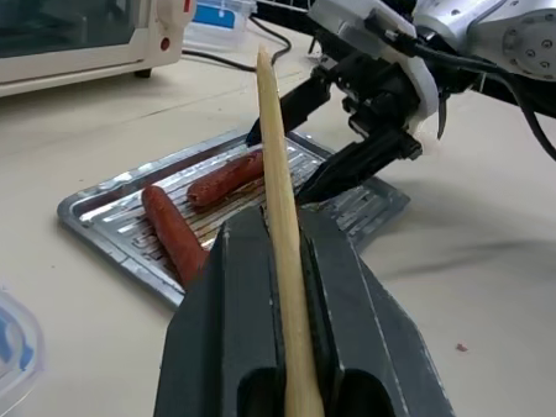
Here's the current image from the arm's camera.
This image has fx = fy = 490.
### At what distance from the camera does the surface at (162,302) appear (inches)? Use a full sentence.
The surface at (162,302) appears at a camera distance of 9.1 inches.

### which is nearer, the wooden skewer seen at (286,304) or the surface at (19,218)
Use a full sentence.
Of the surface at (19,218) and the wooden skewer seen at (286,304), the one nearer the lens is the wooden skewer seen at (286,304).

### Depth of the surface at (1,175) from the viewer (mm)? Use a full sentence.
The surface at (1,175) appears at a camera distance of 287 millimeters.

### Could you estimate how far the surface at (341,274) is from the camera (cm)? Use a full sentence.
In camera coordinates, the surface at (341,274) has a depth of 7.2 centimeters.

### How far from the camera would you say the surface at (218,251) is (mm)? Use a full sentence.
In this image, the depth of the surface at (218,251) is roughly 75 millimeters.

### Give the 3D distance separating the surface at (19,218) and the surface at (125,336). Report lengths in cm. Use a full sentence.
Going straight from the surface at (19,218) to the surface at (125,336) covers 10.2 centimeters.

